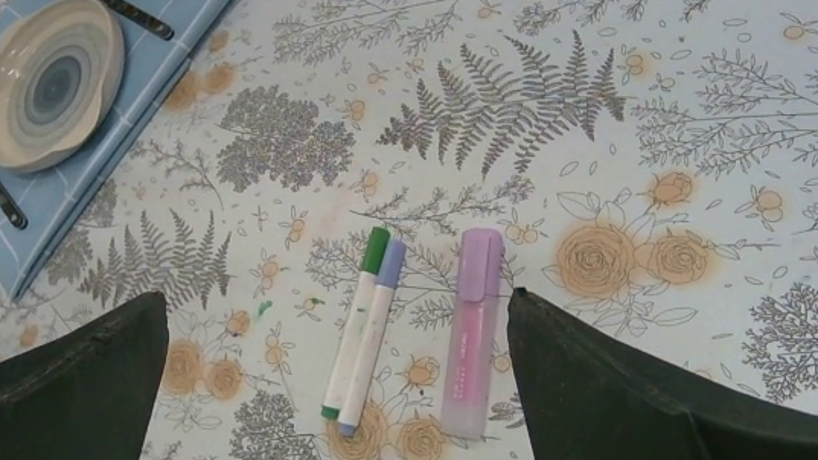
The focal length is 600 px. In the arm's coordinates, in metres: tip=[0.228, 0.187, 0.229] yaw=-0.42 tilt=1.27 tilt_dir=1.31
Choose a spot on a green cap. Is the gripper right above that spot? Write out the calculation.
Green cap: at (378, 239)
Spot straight below the gripper: (517, 389)
Gap right in the image: about -0.077 m
Gap up in the image: about 0.096 m
Image right, in the arm's axes = (cos(yaw), sin(yaw)) = (cos(-0.42), sin(-0.42)) = (0.913, -0.408)
Image up, in the arm's axes = (-sin(yaw), cos(yaw)) = (0.408, 0.913)
Move = gap right * image right + gap up * image up = -0.077 * (0.913, -0.408) + 0.096 * (0.408, 0.913) = (-0.031, 0.119) m
New position = tip + move = (0.228, 0.187) + (-0.031, 0.119) = (0.197, 0.306) m
Length of the move = sqrt((-0.031)^2 + 0.119^2) = 0.123 m
Lined up (within 0.02 m)? 0.123 >= 0.02, so no
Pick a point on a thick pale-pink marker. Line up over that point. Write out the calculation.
Thick pale-pink marker: at (480, 258)
Spot straight below the gripper: (517, 389)
Gap right in the image: about -0.010 m
Gap up in the image: about 0.072 m
Image right, in the arm's axes = (cos(yaw), sin(yaw)) = (cos(-0.42), sin(-0.42)) = (0.913, -0.408)
Image up, in the arm's axes = (-sin(yaw), cos(yaw)) = (0.408, 0.913)
Move = gap right * image right + gap up * image up = -0.010 * (0.913, -0.408) + 0.072 * (0.408, 0.913) = (0.020, 0.070) m
New position = tip + move = (0.228, 0.187) + (0.020, 0.070) = (0.248, 0.257) m
Length of the move = sqrt(0.020^2 + 0.070^2) = 0.073 m
Already lined up (within 0.02 m)? 0.073 >= 0.02, so no
